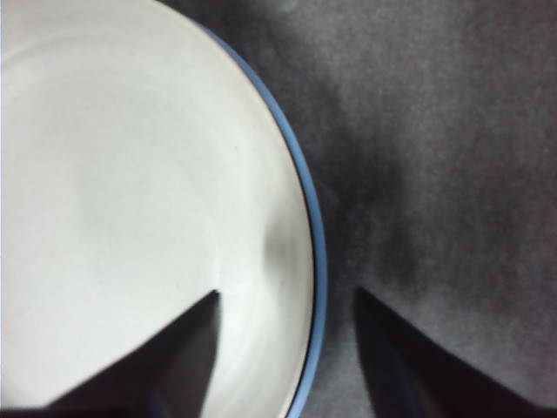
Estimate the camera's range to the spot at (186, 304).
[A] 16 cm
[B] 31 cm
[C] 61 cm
A
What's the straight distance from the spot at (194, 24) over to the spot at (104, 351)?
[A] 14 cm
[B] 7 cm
A
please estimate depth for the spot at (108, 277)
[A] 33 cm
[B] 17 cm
B
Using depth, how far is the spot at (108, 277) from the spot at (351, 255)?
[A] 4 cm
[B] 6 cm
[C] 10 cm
C
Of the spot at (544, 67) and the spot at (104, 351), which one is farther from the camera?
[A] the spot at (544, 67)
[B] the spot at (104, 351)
B
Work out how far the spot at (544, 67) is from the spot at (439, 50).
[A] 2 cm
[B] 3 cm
B
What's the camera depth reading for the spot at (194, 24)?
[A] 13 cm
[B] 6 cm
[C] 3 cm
A
